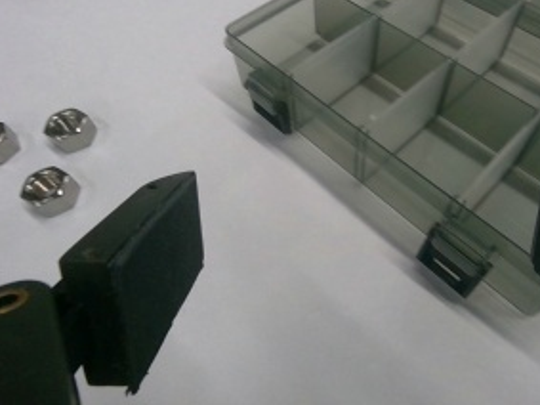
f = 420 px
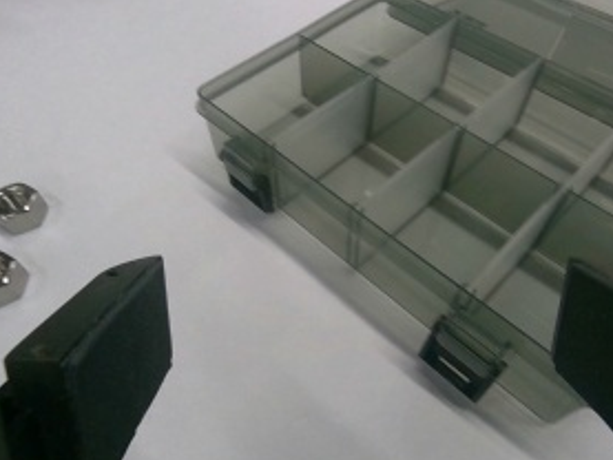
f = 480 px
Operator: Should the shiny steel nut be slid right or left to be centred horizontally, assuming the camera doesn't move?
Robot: Right.
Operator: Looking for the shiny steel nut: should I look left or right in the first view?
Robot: Left.
